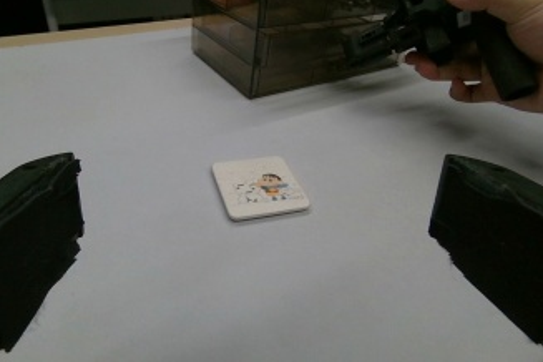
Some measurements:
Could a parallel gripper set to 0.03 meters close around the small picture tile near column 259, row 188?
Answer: no
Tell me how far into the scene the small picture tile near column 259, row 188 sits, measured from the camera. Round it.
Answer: Its depth is about 10 inches.
